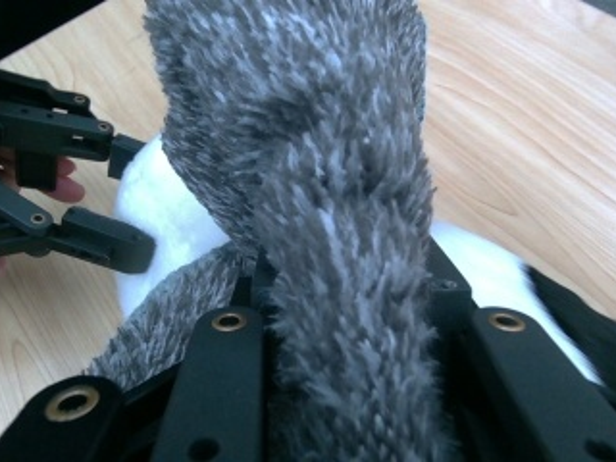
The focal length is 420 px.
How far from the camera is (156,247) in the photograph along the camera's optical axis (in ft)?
0.581

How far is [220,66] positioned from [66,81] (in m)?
0.348

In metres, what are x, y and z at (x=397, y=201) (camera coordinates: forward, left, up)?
(0.075, -0.016, 0.005)

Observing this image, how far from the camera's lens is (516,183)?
26.3 centimetres

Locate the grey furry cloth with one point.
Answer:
[324, 193]

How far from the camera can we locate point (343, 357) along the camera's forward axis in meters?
0.065

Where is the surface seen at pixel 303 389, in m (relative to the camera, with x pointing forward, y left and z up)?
(0.068, 0.001, -0.026)

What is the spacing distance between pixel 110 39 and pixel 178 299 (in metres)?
0.357

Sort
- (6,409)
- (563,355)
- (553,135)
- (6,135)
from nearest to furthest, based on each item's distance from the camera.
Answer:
1. (563,355)
2. (6,135)
3. (6,409)
4. (553,135)

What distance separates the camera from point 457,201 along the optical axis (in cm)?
26.3

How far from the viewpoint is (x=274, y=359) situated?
7.2 centimetres

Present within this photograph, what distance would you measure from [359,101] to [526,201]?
0.220 meters

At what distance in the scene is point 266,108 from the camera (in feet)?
0.262

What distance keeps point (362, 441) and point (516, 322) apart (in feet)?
0.112

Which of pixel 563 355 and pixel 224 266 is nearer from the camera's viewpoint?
pixel 563 355

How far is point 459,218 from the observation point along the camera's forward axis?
0.258m

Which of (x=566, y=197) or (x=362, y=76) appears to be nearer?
(x=362, y=76)

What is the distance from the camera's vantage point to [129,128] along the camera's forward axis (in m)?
0.325
